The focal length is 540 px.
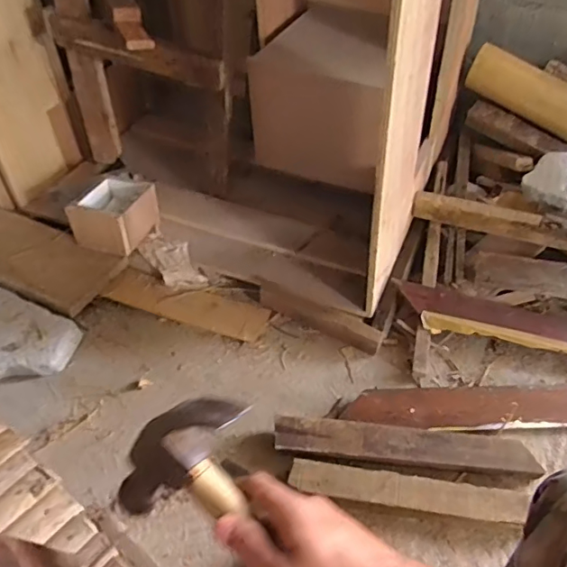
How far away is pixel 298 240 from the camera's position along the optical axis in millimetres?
1278

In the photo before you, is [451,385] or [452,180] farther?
[452,180]

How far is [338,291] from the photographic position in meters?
1.208

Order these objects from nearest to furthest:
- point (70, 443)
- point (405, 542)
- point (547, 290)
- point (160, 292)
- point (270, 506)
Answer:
1. point (270, 506)
2. point (405, 542)
3. point (70, 443)
4. point (547, 290)
5. point (160, 292)

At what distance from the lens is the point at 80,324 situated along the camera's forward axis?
4.027ft

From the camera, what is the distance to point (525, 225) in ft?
3.890

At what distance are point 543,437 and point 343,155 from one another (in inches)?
28.87

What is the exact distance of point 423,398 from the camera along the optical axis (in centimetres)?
100.8

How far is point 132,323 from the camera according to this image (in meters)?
1.222

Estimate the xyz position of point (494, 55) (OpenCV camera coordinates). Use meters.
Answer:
(0.529, -0.568, 1.291)

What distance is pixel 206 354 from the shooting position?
115.7cm

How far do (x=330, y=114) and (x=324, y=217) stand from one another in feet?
0.808

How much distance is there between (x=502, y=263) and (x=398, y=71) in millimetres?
525

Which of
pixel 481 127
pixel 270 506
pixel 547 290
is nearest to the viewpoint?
pixel 270 506

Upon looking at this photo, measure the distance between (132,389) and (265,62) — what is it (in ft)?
2.543

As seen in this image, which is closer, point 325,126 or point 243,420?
point 243,420

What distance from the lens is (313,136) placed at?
4.139 ft

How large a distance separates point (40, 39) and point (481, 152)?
1108 millimetres

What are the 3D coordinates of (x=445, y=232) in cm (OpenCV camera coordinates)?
(40.2, -12.6, 127.7)

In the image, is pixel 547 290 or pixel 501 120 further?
pixel 501 120

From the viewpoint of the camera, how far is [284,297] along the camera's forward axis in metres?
1.204

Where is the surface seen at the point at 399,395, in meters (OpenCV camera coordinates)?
(0.231, 0.219, 1.023)

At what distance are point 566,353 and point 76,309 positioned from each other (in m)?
1.070
